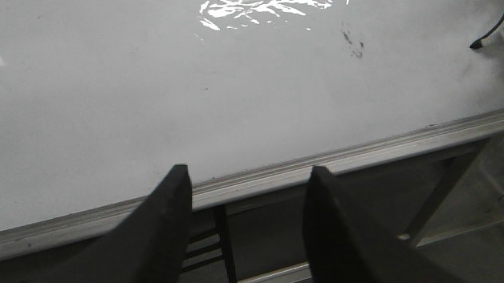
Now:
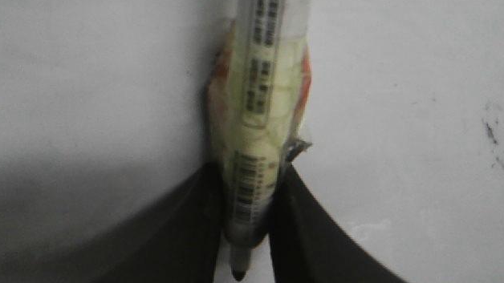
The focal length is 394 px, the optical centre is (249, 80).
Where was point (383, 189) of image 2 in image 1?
[295, 65]
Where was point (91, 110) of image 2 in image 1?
[163, 16]
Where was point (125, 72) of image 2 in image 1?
[176, 0]
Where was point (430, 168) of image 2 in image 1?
[318, 55]
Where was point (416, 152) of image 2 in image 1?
[310, 46]
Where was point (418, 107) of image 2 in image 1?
[307, 22]
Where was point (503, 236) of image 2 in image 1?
[366, 98]
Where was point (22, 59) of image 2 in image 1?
out of view
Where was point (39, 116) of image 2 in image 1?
[143, 18]
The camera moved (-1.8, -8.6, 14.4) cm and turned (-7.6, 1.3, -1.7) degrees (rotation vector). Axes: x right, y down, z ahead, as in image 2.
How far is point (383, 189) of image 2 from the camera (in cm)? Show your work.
Same point in image 1: (295, 65)
Lens distortion: small
Corrected for the turn = (295, 65) rotated by (7.6, -1.3, 1.7) degrees = (288, 13)
Shift in y = 13 - 189 = -176 px
Pixels from centre = 13 - 80 = -67 px
Depth = (focal length * move down - pixels from centre * move ahead) / shift = (394 * (-8.6) - (-67) * 14.4) / (-176) = (-3388.4 - (-964.8)) / (-176) = -2423.6 / (-176) = 13.8 cm
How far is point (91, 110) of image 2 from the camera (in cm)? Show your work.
Same point in image 1: (163, 16)
Lens distortion: small
Corrected for the turn = (163, 16) rotated by (7.6, -1.3, 1.7) degrees = (153, -42)
Shift in y = -42 - 110 = -152 px
Pixels from centre = -42 - 80 = -122 px
Depth = (focal length * move down - pixels from centre * move ahead) / shift = (394 * (-8.6) - (-122) * 14.4) / (-152) = (-3388.4 - (-1756.8)) / (-152) = -1631.6 / (-152) = 10.7 cm
